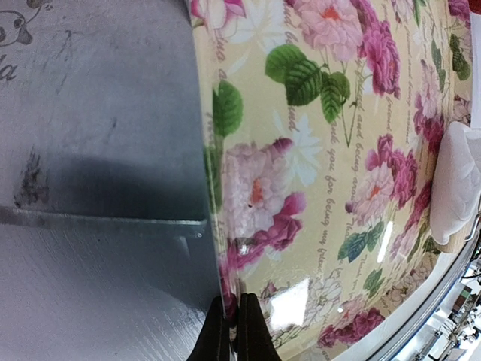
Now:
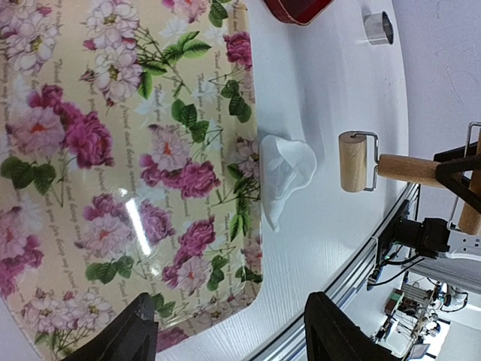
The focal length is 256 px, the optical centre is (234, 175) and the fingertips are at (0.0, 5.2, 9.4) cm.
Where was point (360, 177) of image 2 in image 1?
out of view
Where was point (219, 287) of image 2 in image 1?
[411, 259]
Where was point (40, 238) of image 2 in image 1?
[307, 197]
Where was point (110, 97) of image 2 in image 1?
[397, 12]
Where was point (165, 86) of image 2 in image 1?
[427, 20]
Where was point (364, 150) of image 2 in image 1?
out of view
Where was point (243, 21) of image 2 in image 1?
out of view
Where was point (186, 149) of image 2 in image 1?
[436, 96]
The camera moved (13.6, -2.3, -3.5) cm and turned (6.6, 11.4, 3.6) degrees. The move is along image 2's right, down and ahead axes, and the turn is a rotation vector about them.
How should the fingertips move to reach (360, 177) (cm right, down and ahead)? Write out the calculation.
In image 1: out of view, so can't triangulate
Depth ≈ 24.6 cm
Right of the camera ≈ 13.2 cm
Down from the camera ≈ 0.2 cm
From the fingertips = (right, down, depth) - fingertips = (13.2, 0.2, 24.6) - (0.0, 5.2, 9.4) = (13.2, -5.0, 15.2) cm
Would the fingertips close on that exact spot? no
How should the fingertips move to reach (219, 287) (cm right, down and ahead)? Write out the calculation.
In image 1: (411, 259)
Lens distortion: too large to triangulate
Depth ≈ 23.0 cm
Right of the camera ≈ -1.4 cm
Down from the camera ≈ 10.7 cm
From the fingertips = (right, down, depth) - fingertips = (-1.4, 10.7, 23.0) - (0.0, 5.2, 9.4) = (-1.4, 5.5, 13.6) cm
Would the fingertips close on that exact spot? no
